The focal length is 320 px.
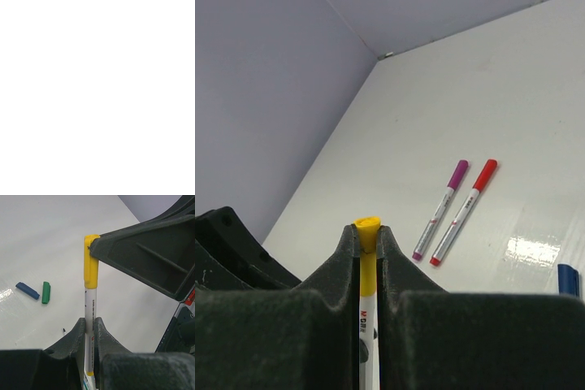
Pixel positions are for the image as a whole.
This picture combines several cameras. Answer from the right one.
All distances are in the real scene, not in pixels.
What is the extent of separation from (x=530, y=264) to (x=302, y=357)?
30.3 centimetres

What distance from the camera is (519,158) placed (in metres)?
0.37

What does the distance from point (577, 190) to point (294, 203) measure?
561mm

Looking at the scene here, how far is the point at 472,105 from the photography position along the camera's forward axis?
0.48m

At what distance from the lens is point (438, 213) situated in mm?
397

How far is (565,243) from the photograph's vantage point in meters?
0.29

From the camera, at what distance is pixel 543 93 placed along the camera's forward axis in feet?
1.32

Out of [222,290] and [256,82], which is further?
[256,82]

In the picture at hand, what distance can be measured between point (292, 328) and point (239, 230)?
179 mm

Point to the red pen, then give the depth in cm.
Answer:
[463,213], 37.2 cm

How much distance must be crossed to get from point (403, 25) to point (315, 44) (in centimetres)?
21.3

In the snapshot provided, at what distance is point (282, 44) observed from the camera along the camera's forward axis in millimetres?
711

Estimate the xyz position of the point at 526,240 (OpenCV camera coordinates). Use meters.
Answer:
(0.131, 0.044, 0.315)

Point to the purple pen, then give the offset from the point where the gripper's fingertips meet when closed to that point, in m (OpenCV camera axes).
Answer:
(441, 209), offset (0.073, 0.000, 0.250)

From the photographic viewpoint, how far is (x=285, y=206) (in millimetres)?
760

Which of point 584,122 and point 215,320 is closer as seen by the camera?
point 215,320

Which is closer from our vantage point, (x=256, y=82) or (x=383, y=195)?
(x=383, y=195)

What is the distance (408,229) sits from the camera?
1.402 ft

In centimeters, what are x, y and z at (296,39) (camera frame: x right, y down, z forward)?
(-21.8, -36.1, 72.9)
